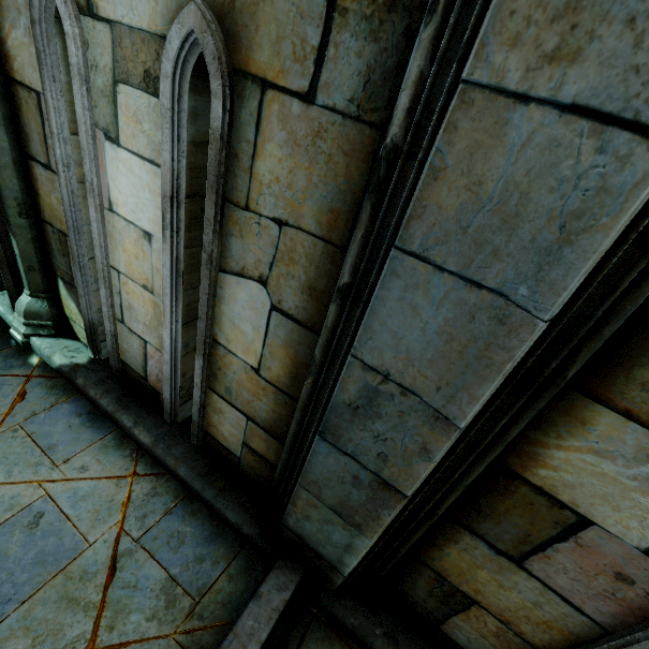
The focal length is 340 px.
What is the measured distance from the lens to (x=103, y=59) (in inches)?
65.4

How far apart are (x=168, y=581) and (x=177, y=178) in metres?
2.28

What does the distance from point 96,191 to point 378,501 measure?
2.30 meters

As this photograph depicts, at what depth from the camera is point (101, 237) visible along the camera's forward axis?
7.30 feet

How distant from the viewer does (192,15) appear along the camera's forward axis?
1.28 meters

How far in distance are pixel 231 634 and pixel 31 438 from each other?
1942 mm

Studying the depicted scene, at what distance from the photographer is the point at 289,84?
1230 mm

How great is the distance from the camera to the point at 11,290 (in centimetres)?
306

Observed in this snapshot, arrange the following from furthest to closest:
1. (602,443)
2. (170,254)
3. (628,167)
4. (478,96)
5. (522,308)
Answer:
1. (170,254)
2. (602,443)
3. (522,308)
4. (478,96)
5. (628,167)

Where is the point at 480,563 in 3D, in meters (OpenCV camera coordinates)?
(0.75, 1.15, 1.62)

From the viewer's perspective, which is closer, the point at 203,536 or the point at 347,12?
the point at 347,12

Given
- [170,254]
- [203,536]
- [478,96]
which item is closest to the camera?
[478,96]

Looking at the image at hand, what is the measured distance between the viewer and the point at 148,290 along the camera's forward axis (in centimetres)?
223

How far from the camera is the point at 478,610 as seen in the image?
68.9 inches

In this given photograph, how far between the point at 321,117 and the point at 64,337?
123 inches

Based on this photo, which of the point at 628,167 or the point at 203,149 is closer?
the point at 628,167

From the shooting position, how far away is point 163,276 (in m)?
2.00

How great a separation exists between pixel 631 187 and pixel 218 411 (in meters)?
2.31

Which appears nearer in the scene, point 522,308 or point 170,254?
point 522,308

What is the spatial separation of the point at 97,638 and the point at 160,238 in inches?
84.4

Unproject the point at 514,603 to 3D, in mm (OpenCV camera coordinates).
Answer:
(903, 1325, 1603)

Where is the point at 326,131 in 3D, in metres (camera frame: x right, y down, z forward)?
(0.01, -0.68, 1.22)

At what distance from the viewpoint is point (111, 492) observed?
2.35 m
